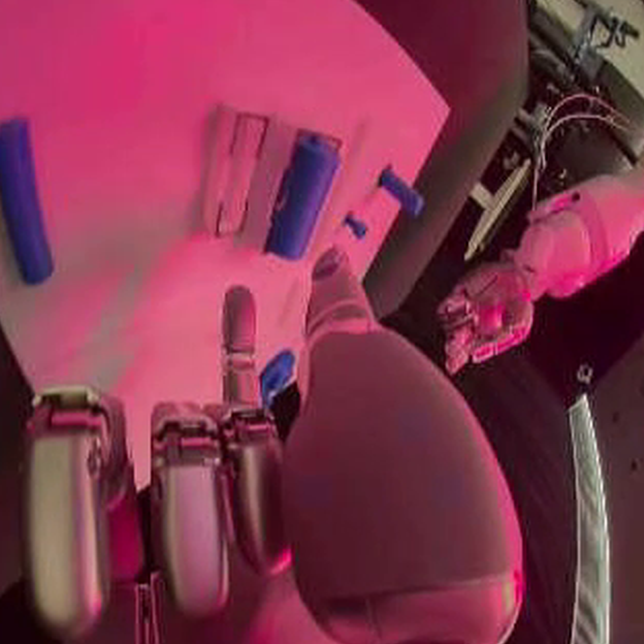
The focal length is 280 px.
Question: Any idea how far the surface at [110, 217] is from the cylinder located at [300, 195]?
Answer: 9.8 cm

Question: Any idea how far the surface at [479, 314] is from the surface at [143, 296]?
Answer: 37.8 cm

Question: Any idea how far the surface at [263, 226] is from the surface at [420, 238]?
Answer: 42.2 cm

